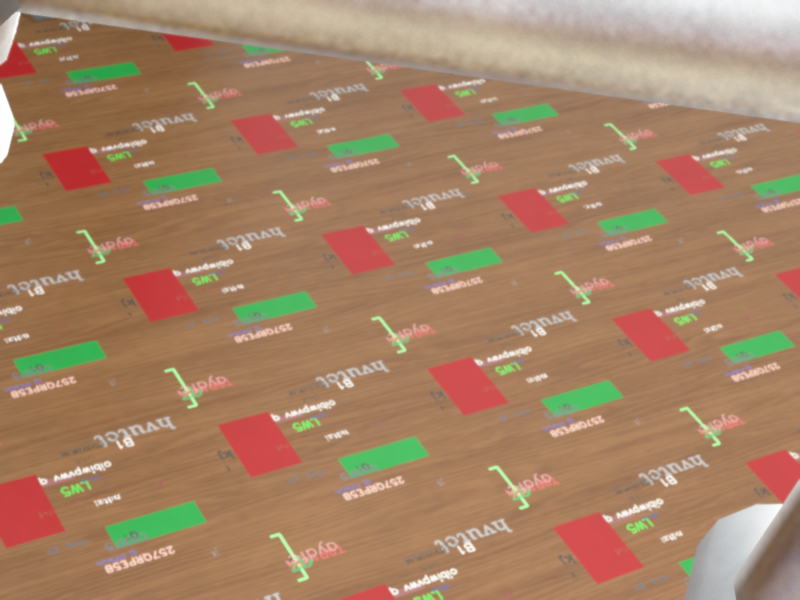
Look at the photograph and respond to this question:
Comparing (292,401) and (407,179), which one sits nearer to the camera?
(292,401)

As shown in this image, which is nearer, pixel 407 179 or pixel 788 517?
pixel 788 517

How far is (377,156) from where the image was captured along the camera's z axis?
2501mm

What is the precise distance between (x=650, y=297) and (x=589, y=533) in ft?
1.569

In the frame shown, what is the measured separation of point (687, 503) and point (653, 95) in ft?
4.830

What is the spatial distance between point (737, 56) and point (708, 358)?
66.81 inches

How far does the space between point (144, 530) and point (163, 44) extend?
1030mm

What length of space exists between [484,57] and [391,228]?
1.759 metres

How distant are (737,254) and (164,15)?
1.911 meters

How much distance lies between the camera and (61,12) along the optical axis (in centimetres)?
64.1

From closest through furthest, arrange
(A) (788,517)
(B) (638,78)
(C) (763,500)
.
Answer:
(B) (638,78), (A) (788,517), (C) (763,500)

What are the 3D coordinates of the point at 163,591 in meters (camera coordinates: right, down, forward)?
(-0.253, 0.312, 1.803)

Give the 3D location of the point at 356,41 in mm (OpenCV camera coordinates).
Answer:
(-16, -95, 616)

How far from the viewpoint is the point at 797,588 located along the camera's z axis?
0.755 meters

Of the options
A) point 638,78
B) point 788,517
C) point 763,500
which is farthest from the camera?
point 763,500

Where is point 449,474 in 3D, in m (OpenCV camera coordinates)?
(0.059, 0.208, 2.006)

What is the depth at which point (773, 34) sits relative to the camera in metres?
0.581

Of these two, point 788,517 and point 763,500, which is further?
point 763,500

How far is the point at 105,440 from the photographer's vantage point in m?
1.963

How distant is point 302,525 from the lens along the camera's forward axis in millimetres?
1907

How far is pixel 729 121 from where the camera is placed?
2.731 metres

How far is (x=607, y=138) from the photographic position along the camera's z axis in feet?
8.648

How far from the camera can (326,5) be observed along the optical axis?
1.985 feet
